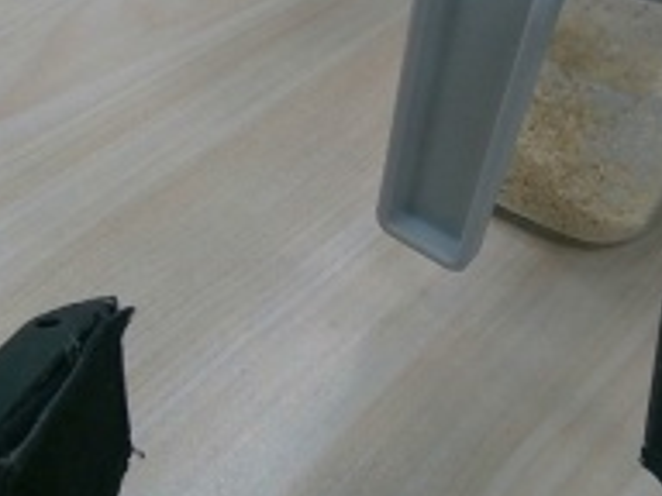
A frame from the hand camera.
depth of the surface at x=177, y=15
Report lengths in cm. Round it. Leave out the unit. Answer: 24
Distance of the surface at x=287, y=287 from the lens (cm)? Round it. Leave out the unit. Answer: 17
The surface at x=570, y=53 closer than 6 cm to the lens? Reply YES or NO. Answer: NO
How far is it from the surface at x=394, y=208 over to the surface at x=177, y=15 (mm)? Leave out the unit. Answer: 124
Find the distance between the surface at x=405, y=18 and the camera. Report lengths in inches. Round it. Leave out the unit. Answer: 9
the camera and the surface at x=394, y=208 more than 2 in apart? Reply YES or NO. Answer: YES
